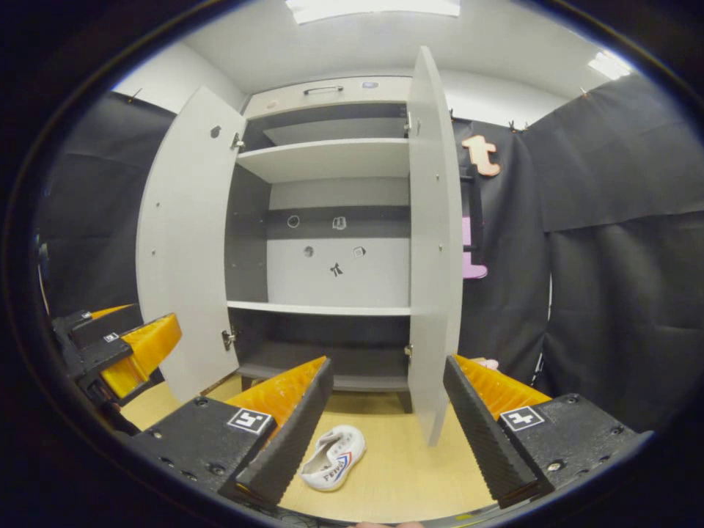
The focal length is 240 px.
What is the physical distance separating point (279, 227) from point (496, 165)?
1098mm

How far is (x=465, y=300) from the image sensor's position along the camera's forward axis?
39.70 inches

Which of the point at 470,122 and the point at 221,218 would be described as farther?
the point at 470,122

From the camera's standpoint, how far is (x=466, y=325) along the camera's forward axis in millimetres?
999

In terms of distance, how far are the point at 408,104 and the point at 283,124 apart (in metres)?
0.383

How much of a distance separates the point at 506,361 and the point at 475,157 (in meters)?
1.236

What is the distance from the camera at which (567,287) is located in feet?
2.351

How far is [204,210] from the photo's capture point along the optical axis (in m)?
0.456

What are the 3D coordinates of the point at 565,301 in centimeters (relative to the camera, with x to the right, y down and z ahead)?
(95.7, 18.8, 72.6)

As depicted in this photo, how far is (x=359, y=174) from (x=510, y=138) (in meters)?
0.977

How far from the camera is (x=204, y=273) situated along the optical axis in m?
0.467

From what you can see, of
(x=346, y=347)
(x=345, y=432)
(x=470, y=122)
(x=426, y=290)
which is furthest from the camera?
(x=470, y=122)

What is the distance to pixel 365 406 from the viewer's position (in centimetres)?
52.9

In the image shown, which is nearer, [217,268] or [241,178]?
[217,268]

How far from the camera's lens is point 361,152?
22.08 inches

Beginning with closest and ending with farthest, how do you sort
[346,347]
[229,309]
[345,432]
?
[345,432] → [229,309] → [346,347]

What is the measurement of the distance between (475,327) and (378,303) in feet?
1.904

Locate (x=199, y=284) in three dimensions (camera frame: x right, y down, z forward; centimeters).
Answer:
(-34.6, 4.9, 44.5)

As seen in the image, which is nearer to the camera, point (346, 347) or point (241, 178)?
point (241, 178)

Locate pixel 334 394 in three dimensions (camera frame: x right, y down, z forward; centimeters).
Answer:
(-6.6, 43.5, 59.4)

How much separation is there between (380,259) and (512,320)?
2.543ft

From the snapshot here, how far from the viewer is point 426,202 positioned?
0.321 m

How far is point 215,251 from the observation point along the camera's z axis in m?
0.511
